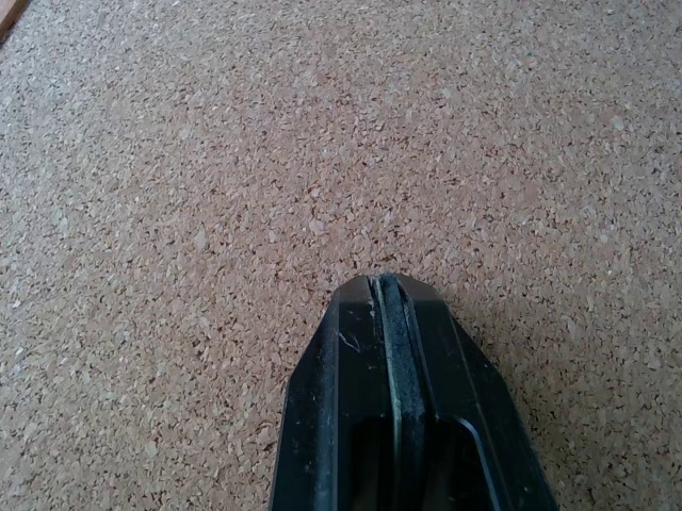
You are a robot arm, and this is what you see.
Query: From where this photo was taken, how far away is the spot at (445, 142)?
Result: Maybe 0.119 meters.
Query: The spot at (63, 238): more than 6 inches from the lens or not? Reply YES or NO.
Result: NO.
